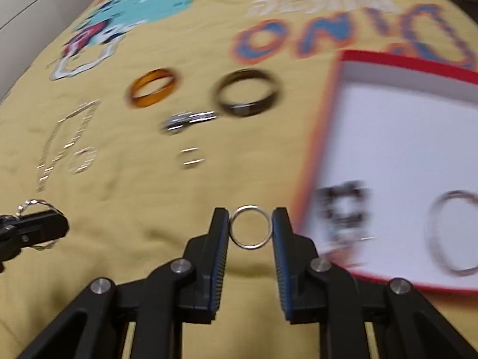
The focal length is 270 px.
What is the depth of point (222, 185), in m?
0.226
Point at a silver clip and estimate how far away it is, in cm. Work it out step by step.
Location: (181, 121)
Endpoints: (162, 128), (211, 111)
Apparent size = √((211 − 162)² + (128 − 111)²) = 52 px
Physical size ≈ 5.9 cm
Depth = focal length × physical size / apparent size = 270 × 5.9 / 52 = 30.6 cm
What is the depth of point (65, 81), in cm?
46.7
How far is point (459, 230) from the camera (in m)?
0.153
